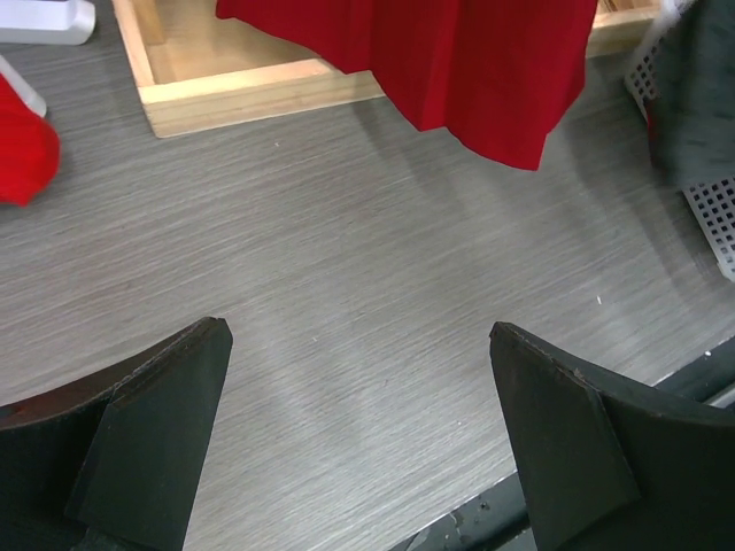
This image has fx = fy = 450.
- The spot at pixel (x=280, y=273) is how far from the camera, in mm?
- 387 mm
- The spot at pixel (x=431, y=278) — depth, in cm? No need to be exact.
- 41 cm
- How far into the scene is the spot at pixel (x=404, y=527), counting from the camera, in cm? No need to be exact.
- 35 cm
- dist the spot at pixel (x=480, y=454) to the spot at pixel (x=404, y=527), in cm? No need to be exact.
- 9 cm
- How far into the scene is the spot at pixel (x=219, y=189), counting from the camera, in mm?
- 395 mm
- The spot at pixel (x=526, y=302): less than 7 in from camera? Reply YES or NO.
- NO
